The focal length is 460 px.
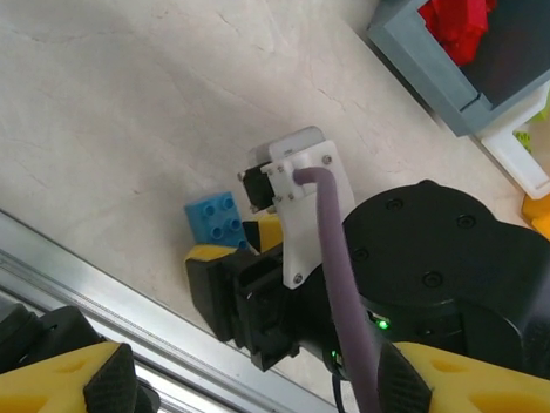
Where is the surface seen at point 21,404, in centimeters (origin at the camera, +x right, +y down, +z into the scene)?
(-3.8, 3.0, 6.8)

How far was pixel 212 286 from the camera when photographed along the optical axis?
0.271 metres

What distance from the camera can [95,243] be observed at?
0.298 m

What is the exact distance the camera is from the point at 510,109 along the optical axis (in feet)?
1.636

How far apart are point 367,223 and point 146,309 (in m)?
0.196

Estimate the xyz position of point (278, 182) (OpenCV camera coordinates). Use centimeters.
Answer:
(0.2, -1.2, 23.4)

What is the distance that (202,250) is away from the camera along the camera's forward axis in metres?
0.306

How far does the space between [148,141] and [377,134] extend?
0.232 metres

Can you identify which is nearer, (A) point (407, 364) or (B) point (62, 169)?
(A) point (407, 364)

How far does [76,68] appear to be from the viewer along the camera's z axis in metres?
0.296

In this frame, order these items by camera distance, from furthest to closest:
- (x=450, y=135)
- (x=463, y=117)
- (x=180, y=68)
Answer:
1. (x=450, y=135)
2. (x=463, y=117)
3. (x=180, y=68)

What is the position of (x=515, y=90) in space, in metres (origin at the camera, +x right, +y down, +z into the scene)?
(0.229, -0.111, 0.445)

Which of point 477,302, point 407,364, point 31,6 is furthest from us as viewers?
point 31,6

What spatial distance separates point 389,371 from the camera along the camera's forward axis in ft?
0.291

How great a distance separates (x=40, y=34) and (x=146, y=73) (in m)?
0.071

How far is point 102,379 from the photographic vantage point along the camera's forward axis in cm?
7.5

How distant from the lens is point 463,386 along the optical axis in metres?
0.072

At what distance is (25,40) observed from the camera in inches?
10.95

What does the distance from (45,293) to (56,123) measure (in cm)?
10.8

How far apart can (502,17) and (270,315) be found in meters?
0.468

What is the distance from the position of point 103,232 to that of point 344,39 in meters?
0.285

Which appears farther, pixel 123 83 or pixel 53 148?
pixel 123 83
